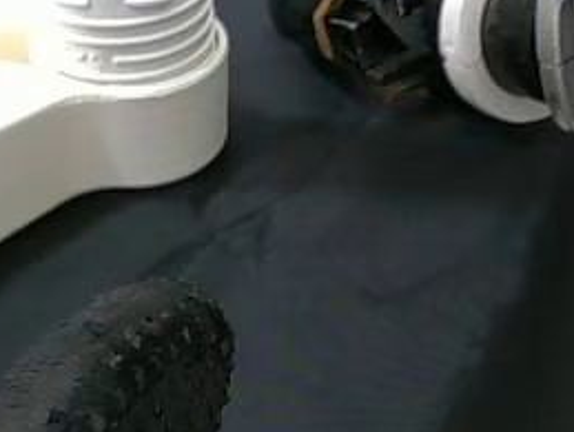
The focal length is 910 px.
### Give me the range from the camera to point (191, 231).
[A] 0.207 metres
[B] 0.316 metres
B

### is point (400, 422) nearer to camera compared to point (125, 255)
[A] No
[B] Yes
B

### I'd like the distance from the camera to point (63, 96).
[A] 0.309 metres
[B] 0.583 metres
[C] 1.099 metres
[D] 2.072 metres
A

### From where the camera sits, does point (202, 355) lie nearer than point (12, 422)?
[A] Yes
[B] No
B

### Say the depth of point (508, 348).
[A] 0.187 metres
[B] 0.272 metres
B

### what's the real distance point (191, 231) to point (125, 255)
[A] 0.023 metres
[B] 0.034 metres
A

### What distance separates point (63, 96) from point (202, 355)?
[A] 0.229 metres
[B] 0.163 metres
A

